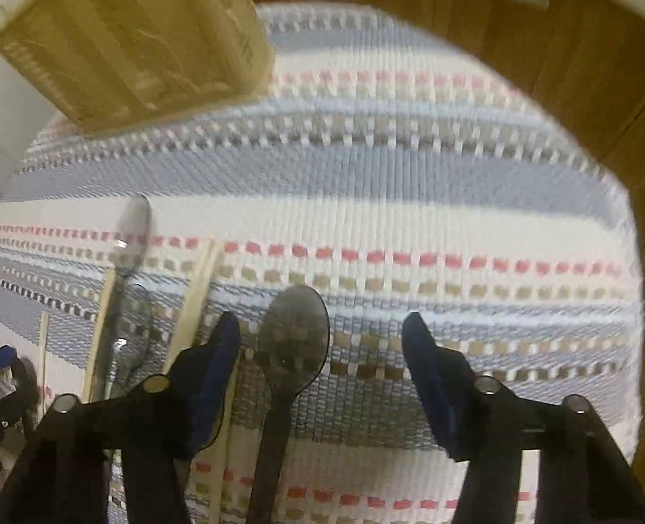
| estimated depth of the spot at (549, 213) | 15.5 cm |
| range to the spot at (44, 224) | 21.3 cm |
| distance from camera to the smoky grey plastic spoon at (292, 342) | 15.9 cm |
